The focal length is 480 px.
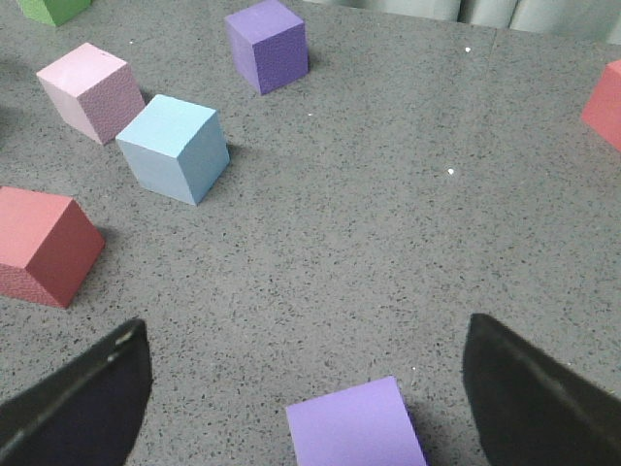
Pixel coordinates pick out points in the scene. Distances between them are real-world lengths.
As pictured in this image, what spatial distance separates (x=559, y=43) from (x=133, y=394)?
571mm

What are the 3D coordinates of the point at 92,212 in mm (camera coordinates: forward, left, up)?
(420, 188, 8)

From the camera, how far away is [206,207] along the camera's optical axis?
16.39 inches

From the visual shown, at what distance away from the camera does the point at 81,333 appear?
0.352 m

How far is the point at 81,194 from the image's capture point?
0.433 meters

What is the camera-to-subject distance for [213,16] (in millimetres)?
599

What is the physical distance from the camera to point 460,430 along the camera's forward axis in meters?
0.299

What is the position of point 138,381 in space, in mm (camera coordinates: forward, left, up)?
(107, 38, -35)

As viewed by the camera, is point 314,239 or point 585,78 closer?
point 314,239

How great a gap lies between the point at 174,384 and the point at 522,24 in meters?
0.519

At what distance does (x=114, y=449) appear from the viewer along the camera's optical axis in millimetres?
96

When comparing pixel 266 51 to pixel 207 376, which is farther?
pixel 266 51

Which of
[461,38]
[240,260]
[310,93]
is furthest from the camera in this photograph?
[461,38]

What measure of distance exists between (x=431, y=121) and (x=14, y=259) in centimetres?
36.7

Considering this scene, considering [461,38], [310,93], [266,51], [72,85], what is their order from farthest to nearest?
[461,38], [310,93], [266,51], [72,85]

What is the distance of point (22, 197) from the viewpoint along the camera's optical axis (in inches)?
13.93

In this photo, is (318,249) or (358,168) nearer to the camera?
(318,249)

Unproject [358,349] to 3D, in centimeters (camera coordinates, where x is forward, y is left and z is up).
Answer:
(33.3, -3.5, -8.9)

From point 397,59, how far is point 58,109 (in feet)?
1.159

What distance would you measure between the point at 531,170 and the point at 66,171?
423mm

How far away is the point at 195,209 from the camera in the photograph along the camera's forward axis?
41.5 cm

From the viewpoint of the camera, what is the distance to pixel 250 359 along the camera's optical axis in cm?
33.3

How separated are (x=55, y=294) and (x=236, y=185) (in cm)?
16.6
